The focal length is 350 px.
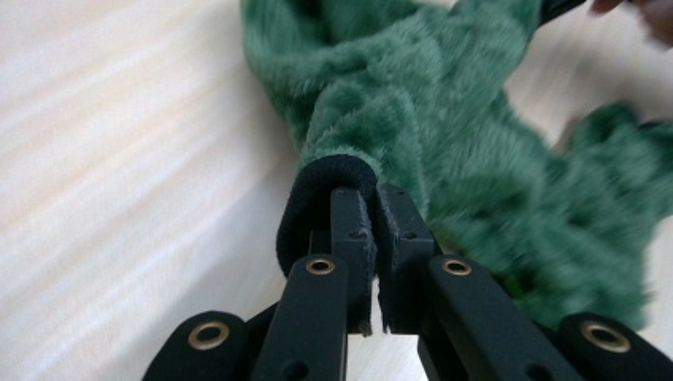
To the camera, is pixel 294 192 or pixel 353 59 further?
pixel 353 59

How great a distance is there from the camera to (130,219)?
0.144m

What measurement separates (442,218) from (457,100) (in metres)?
0.056

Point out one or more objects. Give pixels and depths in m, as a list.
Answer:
- green garment [443, 102]: 0.157 m

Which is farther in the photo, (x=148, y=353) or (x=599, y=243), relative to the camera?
(x=599, y=243)

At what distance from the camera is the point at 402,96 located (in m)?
0.142

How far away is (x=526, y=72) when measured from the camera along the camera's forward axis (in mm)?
246

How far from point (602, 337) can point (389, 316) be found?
4.0 cm

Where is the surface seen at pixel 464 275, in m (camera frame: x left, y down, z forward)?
(-0.026, 0.017, 0.069)

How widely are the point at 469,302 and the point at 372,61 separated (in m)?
0.116

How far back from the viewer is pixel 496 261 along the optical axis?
0.166 metres

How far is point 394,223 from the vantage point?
8.3cm

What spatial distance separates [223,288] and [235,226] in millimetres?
27

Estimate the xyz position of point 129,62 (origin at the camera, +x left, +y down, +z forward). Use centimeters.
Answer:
(10.9, -6.7, 18.0)

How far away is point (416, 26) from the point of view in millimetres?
158

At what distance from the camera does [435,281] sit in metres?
0.068

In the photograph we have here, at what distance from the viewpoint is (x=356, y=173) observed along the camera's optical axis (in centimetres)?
10.1

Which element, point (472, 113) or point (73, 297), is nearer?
point (73, 297)
